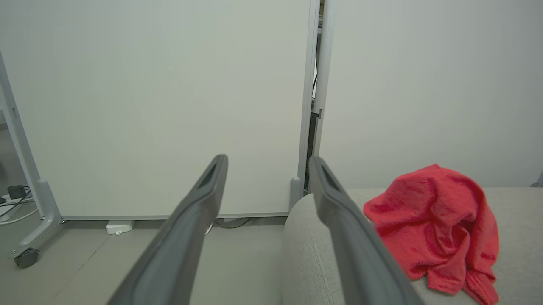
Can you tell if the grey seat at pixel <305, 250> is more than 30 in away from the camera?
no
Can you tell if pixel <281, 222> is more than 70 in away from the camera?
no
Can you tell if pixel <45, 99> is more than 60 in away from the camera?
no
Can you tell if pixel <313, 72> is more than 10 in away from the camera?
yes
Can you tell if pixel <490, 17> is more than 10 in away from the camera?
yes
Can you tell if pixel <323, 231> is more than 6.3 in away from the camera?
yes
